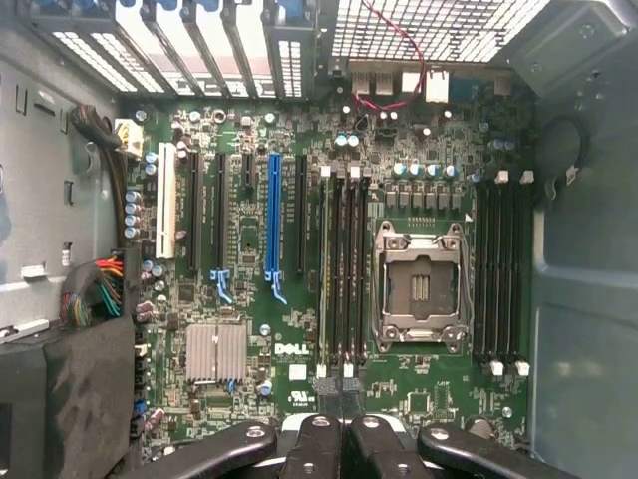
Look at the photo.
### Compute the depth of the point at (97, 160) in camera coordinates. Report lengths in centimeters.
27.0 cm

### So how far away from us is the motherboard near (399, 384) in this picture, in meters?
0.313 m

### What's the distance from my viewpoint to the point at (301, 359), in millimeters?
310 mm

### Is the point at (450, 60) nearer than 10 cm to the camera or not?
No

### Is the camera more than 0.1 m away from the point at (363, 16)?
Yes

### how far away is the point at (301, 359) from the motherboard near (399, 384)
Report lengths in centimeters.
8.1 cm

